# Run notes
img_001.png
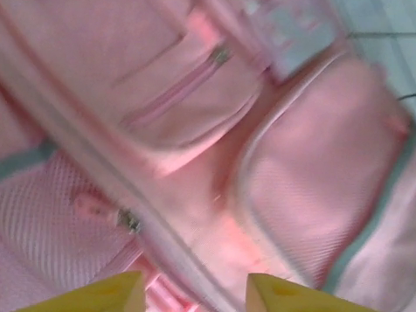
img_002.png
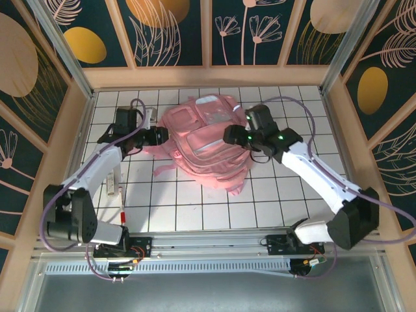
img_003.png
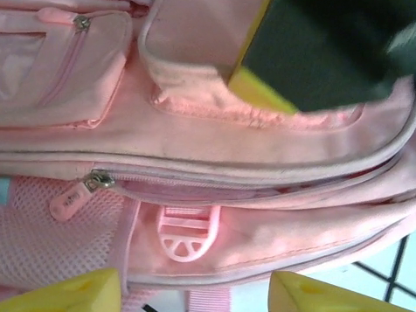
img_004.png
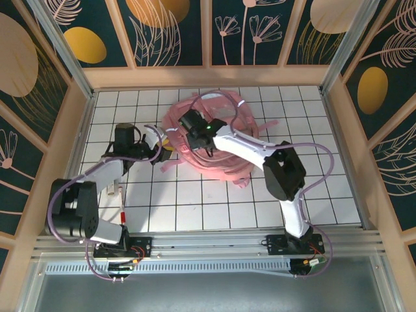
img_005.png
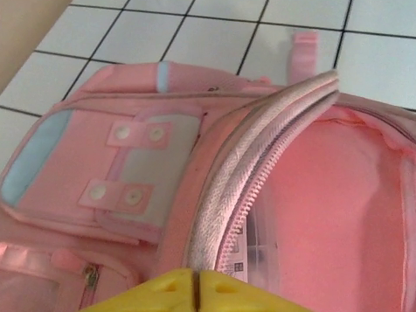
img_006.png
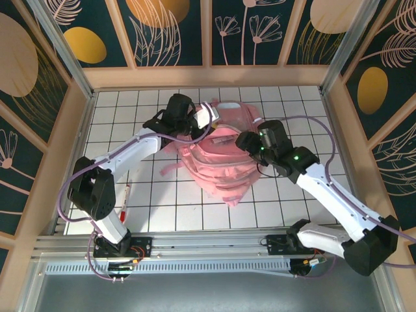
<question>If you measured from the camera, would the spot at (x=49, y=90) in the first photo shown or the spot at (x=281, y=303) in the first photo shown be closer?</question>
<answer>the spot at (x=281, y=303) in the first photo shown</answer>
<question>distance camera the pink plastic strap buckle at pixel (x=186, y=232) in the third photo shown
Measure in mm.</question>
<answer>178 mm</answer>
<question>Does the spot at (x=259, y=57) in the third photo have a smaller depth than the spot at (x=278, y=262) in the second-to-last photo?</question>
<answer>yes</answer>
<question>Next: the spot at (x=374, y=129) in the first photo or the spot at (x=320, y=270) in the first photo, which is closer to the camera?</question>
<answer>the spot at (x=320, y=270) in the first photo</answer>
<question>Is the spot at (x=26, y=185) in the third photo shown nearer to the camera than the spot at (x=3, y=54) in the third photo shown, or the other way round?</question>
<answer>the spot at (x=26, y=185) in the third photo shown</answer>
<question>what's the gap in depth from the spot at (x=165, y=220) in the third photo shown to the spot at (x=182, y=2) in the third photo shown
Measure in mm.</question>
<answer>60 mm</answer>
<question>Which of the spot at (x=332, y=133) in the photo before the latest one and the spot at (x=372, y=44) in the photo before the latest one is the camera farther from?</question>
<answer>the spot at (x=372, y=44) in the photo before the latest one</answer>
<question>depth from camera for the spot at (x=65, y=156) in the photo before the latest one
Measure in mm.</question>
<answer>331 mm</answer>
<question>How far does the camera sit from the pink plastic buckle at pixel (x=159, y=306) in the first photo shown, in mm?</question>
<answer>196 mm</answer>
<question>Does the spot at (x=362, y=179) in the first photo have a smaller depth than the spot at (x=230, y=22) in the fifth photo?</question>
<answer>yes</answer>
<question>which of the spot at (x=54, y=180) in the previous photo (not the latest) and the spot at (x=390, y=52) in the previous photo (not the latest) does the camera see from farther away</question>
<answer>the spot at (x=390, y=52) in the previous photo (not the latest)</answer>
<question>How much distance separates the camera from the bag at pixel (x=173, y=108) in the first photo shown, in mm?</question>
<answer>213 mm</answer>
